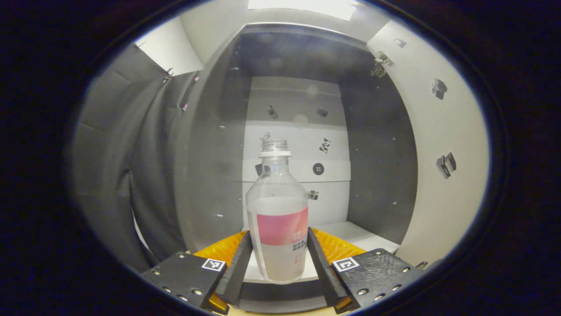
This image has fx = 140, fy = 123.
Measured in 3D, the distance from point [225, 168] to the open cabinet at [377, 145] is 15.2 inches.
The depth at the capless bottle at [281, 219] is 3.9 inches.
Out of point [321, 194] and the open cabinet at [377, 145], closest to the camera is the open cabinet at [377, 145].
